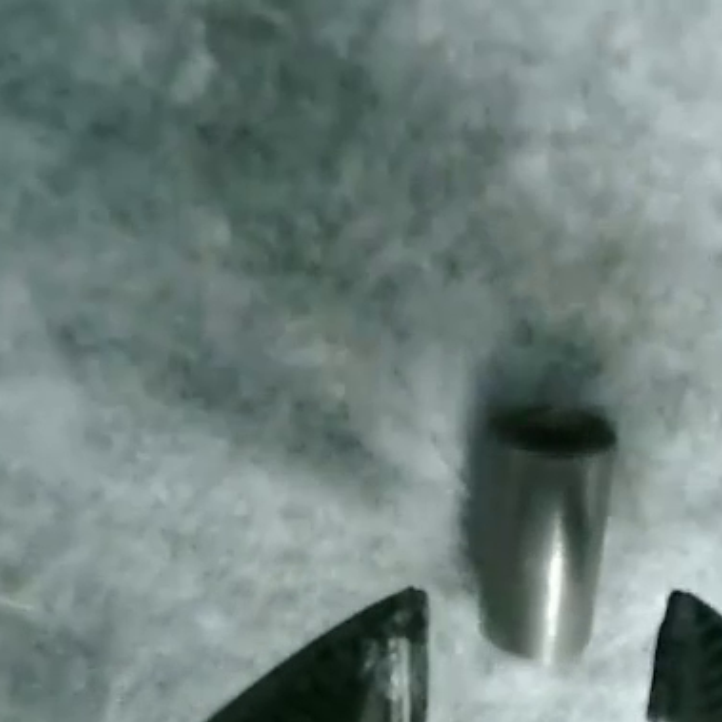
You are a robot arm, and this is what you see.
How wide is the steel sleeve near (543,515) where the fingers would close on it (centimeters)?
I'd say 2.1 centimeters.
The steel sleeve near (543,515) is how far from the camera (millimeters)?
The depth is 121 millimeters.
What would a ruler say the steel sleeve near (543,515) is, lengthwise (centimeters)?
Approximately 3.8 centimeters.
